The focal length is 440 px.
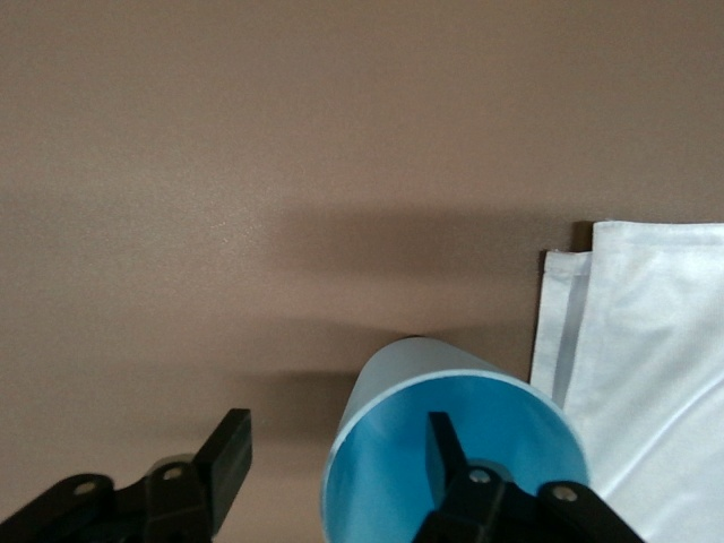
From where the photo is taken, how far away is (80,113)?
0.621 ft

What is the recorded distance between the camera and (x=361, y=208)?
0.642ft

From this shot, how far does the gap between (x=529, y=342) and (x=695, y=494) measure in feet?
0.364

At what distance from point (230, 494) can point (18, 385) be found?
0.133 metres

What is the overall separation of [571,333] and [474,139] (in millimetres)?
98

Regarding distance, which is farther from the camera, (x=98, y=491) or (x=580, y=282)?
(x=580, y=282)

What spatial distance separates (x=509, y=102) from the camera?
7.60 inches

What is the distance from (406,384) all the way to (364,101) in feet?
0.423

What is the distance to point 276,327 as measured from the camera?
19.9 cm

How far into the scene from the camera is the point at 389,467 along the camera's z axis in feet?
0.622

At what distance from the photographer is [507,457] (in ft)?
0.548

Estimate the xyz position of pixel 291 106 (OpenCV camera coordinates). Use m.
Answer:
(-0.032, -0.074, 0.191)

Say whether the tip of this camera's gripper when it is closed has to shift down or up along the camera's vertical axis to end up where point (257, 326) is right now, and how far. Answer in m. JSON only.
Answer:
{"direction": "up", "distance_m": 0.040}

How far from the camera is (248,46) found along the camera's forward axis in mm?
189

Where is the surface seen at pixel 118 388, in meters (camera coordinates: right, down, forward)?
(-0.114, 0.052, 0.200)

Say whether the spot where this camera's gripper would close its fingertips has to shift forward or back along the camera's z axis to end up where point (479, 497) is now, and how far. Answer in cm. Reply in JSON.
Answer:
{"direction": "back", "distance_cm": 6.1}

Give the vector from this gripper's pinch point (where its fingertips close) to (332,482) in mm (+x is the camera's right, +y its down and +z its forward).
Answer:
(0, 0, -33)

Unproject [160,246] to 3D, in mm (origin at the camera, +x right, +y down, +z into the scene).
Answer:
(-92, -14, 195)

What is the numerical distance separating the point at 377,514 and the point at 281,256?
4.36 inches

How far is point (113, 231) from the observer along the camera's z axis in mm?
194

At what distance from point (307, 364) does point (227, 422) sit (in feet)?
0.198

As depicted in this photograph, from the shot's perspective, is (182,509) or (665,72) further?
(665,72)

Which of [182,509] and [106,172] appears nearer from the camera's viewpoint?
[182,509]

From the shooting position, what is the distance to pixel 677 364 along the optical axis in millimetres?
201

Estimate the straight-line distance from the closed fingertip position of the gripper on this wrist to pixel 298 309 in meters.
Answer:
0.062
